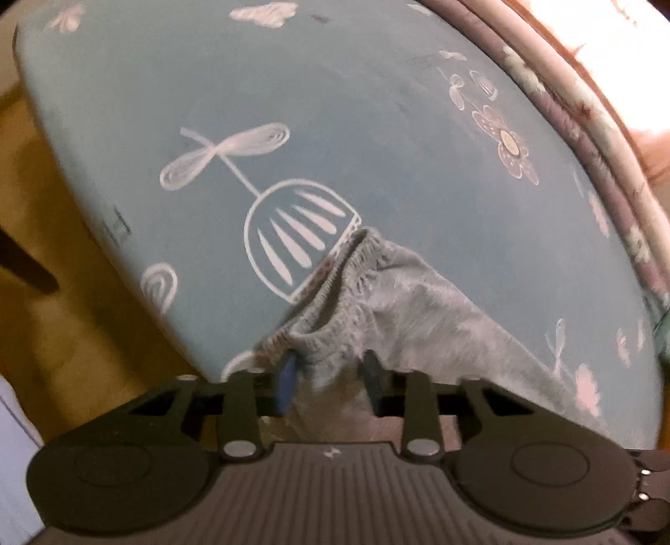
The distance between the lens and the spot at <212, 92> is 0.24 meters.
The spot at <235, 360> lies at roughly 0.19 meters from the camera.
The camera's distance to the spot at <92, 186> comes out to 0.18 meters.
The camera's distance to the spot at <560, 354> comes out to 0.34 meters.
The spot at <506, 285> has a depth from the camera of 0.32 meters.
The range from the camera to the spot at <137, 151> is 0.20 meters.
